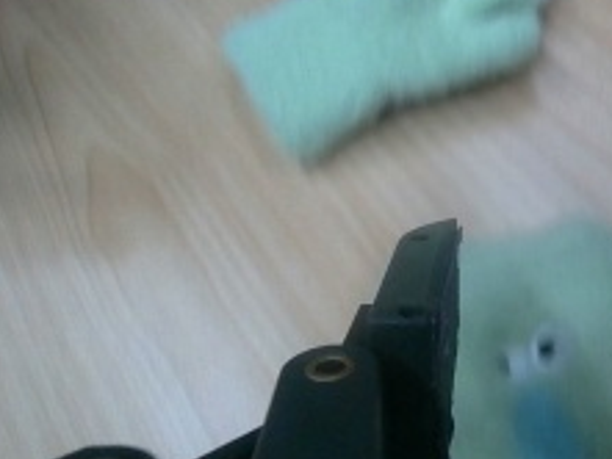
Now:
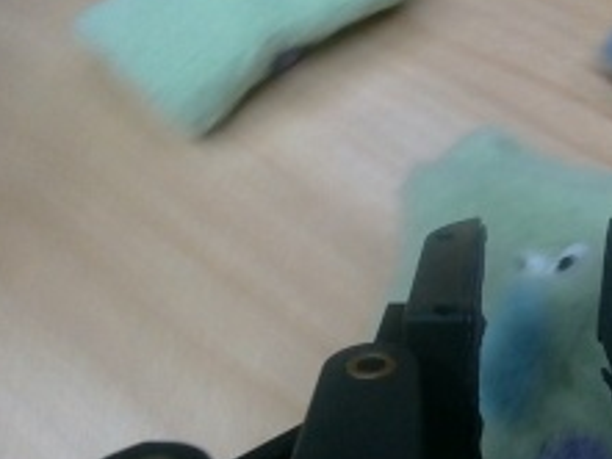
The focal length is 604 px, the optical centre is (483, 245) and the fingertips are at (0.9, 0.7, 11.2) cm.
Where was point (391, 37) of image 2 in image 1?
[502, 102]
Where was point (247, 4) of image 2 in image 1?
[374, 45]
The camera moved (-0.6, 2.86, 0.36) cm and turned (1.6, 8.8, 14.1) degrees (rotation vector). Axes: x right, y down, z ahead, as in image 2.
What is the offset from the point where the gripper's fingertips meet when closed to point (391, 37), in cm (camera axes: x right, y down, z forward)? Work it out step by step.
Match in image 1: (502, 102)
Lens distortion: small
With the camera's turn undone = (502, 102) rotated by (-1.6, -8.8, -14.1) degrees = (376, 129)
Parallax in y = 129 - 37 = 92 px
Pixels from centre = 129 - 245 = -116 px
Depth = (focal length × move down - pixels from centre × move ahead) / parallax = (604 × 2.86 - (-116) × 0.36) / 92 = (1727.44 - (-41.76)) / 92 = 1769.2 / 92 = 19.2 cm
Right of the camera = (x - centre x) × depth / focal length = (391 - 483) × 19.2 / 604 = -2.9 cm
Down from the camera = (y - centre y) × depth / focal length = (37 - 245) × 19.2 / 604 = -6.6 cm
From the fingertips = (right, down, depth) - fingertips = (-2.9, -6.6, 19.2) - (0.9, 0.7, 11.2) = (-3.8, -7.3, 8.0) cm
Between the fingers? no
